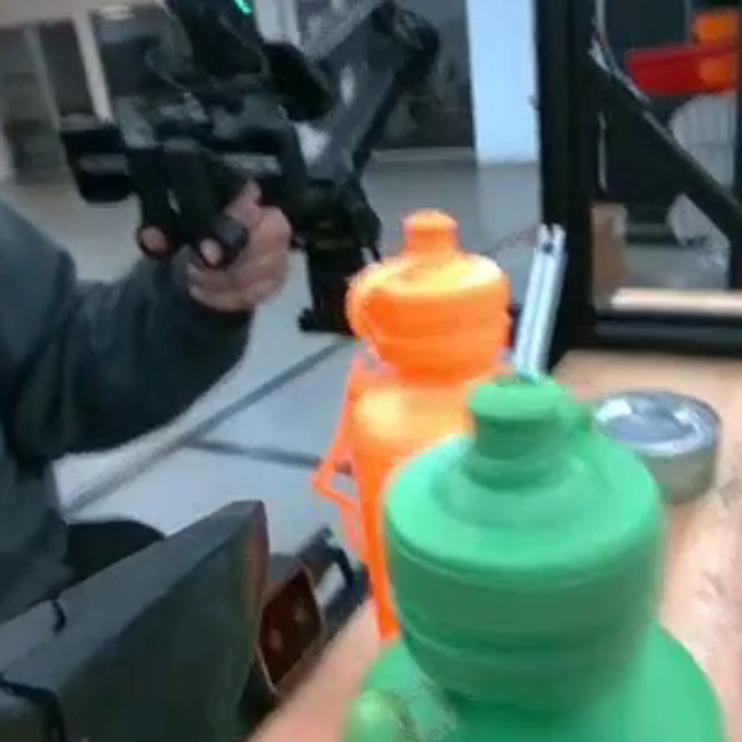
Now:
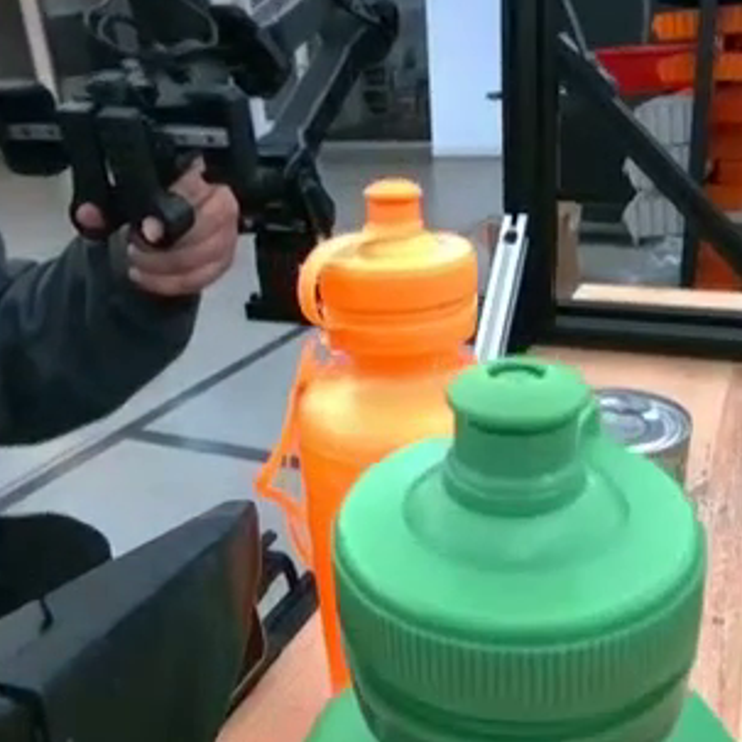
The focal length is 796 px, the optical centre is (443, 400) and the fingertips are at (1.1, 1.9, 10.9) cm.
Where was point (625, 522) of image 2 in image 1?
[604, 496]
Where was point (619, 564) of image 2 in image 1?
[595, 526]
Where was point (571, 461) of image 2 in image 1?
[561, 450]
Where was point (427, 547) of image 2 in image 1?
[450, 514]
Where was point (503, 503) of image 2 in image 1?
[506, 481]
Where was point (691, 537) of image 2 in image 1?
[655, 507]
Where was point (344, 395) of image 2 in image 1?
[391, 401]
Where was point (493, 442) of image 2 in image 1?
[495, 435]
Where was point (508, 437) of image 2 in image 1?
[506, 431]
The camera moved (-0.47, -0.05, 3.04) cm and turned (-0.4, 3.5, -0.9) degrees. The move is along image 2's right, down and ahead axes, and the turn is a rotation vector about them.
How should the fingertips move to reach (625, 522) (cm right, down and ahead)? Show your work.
Same point in image 1: (604, 496)
Lens distortion: small
With the camera's turn undone = (604, 496) rotated by (0.4, -3.5, 0.9) degrees = (552, 492)
Disparity in x = 552 - 625 = -73 px
Pixels from centre = 552 - 443 = 109 px
Depth = (focal length × move right - pixels from centre × move ahead) / disparity = (796 × (-0.47) - 109 × 3.04) / (-73) = (-374.12 - 331.36) / (-73) = -705.48 / (-73) = 9.7 cm
Right of the camera = (x - centre x) × depth / focal length = (625 - 443) × 9.7 / 796 = 2.2 cm
Down from the camera = (y - centre y) × depth / focal length = (522 - 400) × 9.7 / 796 = 1.5 cm
Offset = (right, down, depth) - fingertips = (2.2, 1.5, 9.7) - (1.1, 1.9, 10.9) = (1.1, -0.4, -1.2) cm
Is that point where the fingertips would close? yes
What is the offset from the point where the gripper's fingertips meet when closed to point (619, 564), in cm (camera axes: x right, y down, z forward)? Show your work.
Same point in image 1: (595, 526)
Lens distortion: small
With the camera's turn undone = (595, 526) rotated by (0.4, -3.5, 0.9) degrees = (543, 521)
Disparity in x = 543 - 619 = -76 px
Pixels from centre = 543 - 443 = 100 px
Depth = (focal length × move right - pixels from centre × move ahead) / disparity = (796 × (-0.47) - 100 × 3.04) / (-76) = (-374.12 - 304) / (-76) = -678.12 / (-76) = 8.9 cm
Right of the camera = (x - centre x) × depth / focal length = (619 - 443) × 8.9 / 796 = 2.0 cm
Down from the camera = (y - centre y) × depth / focal length = (564 - 400) × 8.9 / 796 = 1.8 cm
Offset = (right, down, depth) - fingertips = (2.0, 1.8, 8.9) - (1.1, 1.9, 10.9) = (0.9, -0.1, -2.0) cm
Is that point where the fingertips would close? yes
